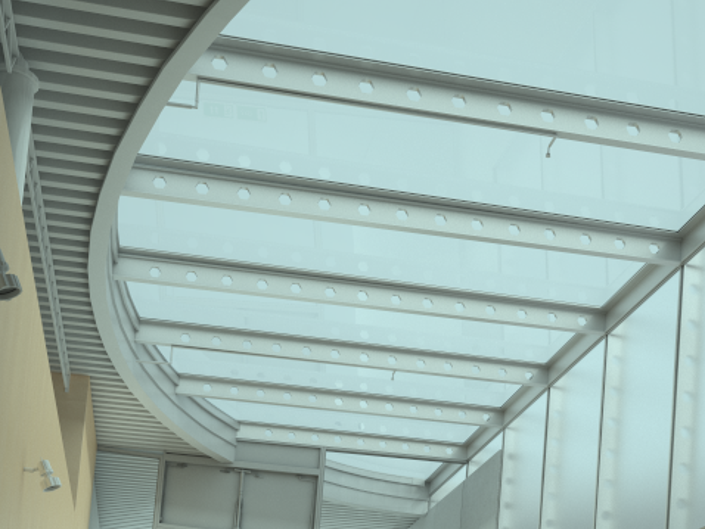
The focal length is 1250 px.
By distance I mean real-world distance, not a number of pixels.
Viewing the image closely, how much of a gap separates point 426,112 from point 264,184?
1.91m

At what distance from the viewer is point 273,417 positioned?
53.6 ft

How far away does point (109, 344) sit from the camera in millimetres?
12270

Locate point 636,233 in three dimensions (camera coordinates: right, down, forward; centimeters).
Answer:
(230, -27, 1074)

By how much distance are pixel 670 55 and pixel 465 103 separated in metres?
1.33

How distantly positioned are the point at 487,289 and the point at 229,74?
13.6ft

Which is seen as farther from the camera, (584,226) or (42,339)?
(584,226)

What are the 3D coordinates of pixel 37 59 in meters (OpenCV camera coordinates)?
(-1.72, -1.03, 8.00)

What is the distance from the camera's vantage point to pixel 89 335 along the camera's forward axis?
12380mm

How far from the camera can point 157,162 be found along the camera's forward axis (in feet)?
33.3

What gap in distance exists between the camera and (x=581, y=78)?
28.7ft

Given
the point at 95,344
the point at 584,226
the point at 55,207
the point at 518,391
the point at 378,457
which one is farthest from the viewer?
the point at 378,457

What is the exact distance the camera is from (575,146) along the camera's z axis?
377 inches

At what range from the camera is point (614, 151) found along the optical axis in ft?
31.5

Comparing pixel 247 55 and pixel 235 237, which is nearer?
pixel 247 55

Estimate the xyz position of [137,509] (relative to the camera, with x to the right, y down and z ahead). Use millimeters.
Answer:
(-2713, 2932, 15929)

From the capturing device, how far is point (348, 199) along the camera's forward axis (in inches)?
409

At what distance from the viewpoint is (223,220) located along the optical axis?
36.1ft

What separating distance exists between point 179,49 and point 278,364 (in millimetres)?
7015

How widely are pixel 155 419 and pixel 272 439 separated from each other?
84.9 inches

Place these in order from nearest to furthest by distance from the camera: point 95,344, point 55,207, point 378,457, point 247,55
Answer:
1. point 247,55
2. point 55,207
3. point 95,344
4. point 378,457

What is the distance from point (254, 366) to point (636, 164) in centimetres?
595

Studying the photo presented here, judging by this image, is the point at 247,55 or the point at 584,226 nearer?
the point at 247,55
